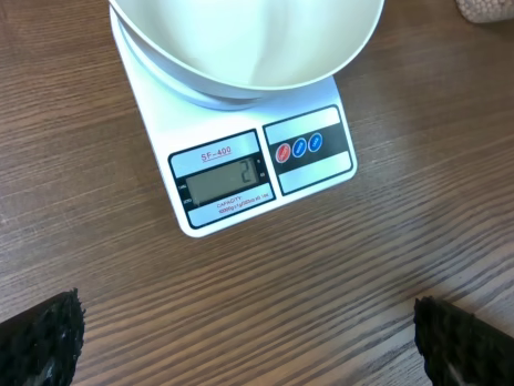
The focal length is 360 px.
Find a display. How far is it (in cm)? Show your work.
Location: (224, 180)
Edge pixels: (189, 192), (255, 168)
Size in the image = √((255 − 189)² + (192 − 168)²) = 70 px
Physical size ≈ 5.1 cm
Distance from the camera = focal length × physical size / size in the image = 360 × 5.1 / 70 = 26.2 cm
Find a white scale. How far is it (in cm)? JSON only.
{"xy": [246, 159], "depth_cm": 26.3}
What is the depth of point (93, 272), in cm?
24.4
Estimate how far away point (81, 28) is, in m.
0.25
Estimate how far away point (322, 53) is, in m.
0.23
